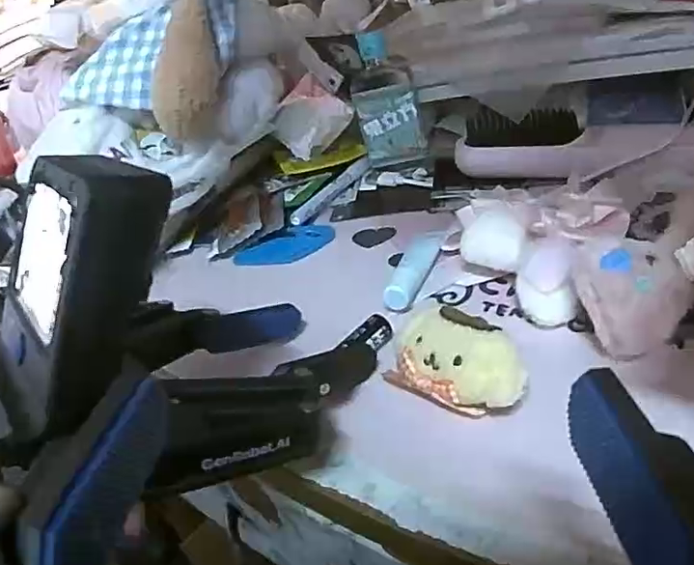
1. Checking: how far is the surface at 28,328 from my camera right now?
I'd say 6.9 inches.
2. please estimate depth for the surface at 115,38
Estimated at 15.7 inches.
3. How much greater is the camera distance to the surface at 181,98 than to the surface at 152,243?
Around 7.6 inches deeper.
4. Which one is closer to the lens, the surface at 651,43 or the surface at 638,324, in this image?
The surface at 638,324 sits closer.
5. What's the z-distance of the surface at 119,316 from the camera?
Maybe 6.7 inches.
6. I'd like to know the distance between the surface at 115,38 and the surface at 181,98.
It's about 4.0 inches.
